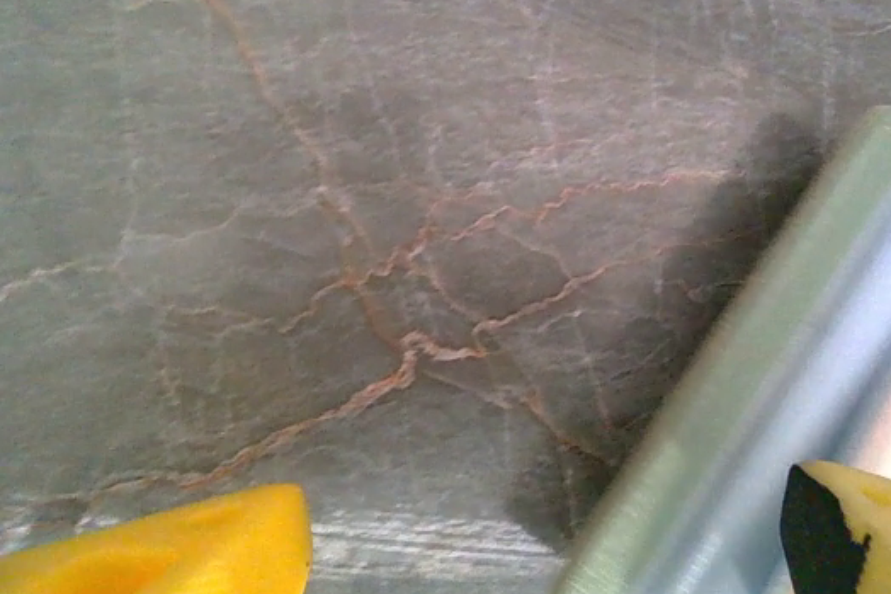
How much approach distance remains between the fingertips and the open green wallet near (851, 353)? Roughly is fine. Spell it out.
three centimetres
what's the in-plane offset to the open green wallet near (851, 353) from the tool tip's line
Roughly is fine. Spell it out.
six centimetres right, zero centimetres up
